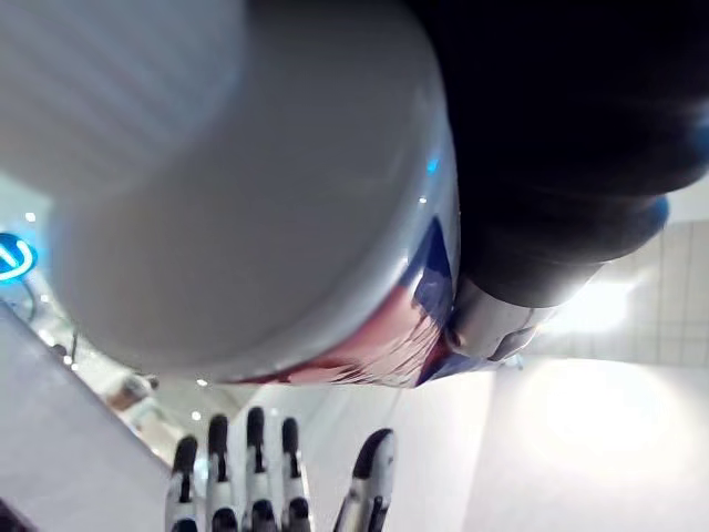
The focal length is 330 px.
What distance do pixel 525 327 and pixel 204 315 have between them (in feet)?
0.29

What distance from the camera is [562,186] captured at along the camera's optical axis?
6.3 cm

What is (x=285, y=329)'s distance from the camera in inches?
3.23

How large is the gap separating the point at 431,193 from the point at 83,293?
0.09 metres

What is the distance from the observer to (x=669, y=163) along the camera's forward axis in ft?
0.23

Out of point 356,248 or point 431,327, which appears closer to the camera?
point 356,248

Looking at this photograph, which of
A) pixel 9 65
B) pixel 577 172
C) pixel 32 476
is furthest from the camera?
pixel 32 476

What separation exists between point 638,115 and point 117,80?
5.03 inches

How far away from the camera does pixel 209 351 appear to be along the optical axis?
83mm

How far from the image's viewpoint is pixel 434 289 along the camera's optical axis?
0.305 ft

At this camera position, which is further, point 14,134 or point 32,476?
point 32,476

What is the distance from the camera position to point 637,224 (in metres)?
0.07

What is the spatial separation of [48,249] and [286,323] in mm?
74

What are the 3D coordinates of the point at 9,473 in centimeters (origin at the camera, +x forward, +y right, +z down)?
(32.7, -35.5, 19.6)

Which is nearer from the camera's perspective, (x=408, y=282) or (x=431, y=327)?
(x=408, y=282)

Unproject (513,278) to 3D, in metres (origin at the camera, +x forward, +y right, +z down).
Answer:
(0.085, 0.038, 0.000)

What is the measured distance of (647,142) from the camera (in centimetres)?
7.5

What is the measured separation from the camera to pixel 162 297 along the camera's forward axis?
0.274 ft

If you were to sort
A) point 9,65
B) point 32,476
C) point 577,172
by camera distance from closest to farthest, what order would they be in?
1. point 577,172
2. point 9,65
3. point 32,476

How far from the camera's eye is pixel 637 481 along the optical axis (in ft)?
4.02

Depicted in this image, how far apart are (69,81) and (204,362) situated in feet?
0.27

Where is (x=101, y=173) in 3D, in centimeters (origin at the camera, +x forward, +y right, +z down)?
(9.0, -7.1, -2.8)

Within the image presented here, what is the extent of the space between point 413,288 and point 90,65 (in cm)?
10.0
